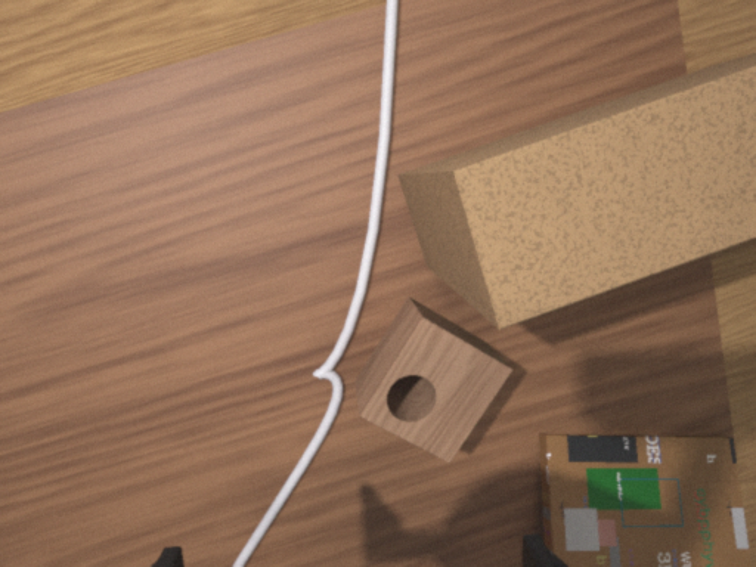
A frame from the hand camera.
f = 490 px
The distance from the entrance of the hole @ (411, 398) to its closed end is 4.4 cm.
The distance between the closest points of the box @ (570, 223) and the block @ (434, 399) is 2.1 cm.
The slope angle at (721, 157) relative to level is 0°.
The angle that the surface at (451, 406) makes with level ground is 0°.
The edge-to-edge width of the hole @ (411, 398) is 2.7 cm.
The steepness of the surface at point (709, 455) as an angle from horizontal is 25°.
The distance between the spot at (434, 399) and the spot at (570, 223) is 13.3 cm.
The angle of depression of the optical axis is 77°.
